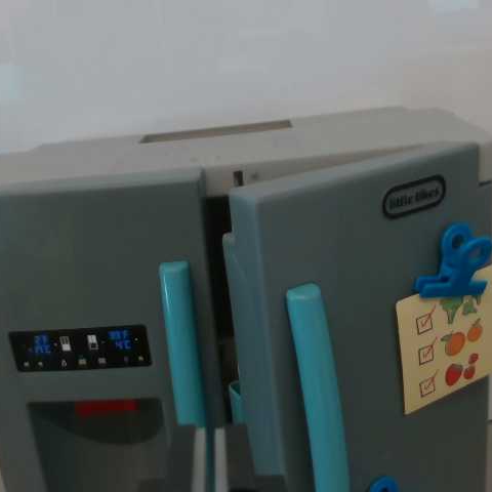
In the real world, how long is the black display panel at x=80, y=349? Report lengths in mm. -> 93mm
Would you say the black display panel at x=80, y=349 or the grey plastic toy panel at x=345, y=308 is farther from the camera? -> the black display panel
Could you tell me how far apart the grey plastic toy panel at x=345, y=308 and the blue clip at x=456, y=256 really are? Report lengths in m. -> 0.082m
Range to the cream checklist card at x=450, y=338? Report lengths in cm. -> 39.6cm
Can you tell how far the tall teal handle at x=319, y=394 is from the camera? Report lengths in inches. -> 13.2in
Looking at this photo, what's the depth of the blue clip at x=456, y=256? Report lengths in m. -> 0.381m
